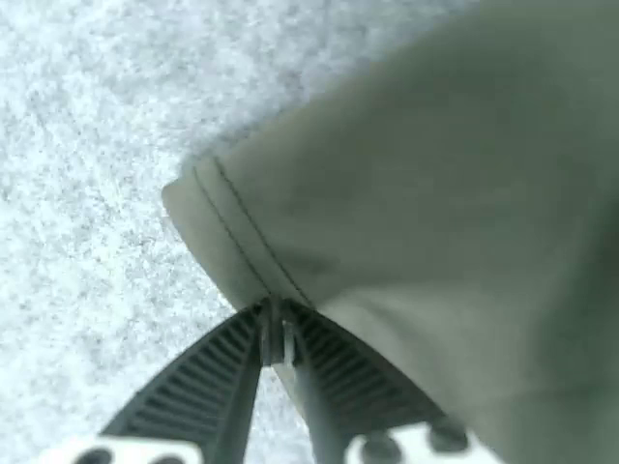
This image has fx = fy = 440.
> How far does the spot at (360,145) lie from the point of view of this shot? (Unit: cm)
13.0
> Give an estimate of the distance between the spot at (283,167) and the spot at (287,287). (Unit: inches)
1.5
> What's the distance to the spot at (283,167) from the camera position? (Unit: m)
0.133
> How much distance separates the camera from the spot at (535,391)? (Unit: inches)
5.6
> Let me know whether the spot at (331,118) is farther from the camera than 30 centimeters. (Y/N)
N
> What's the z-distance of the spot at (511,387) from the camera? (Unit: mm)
143
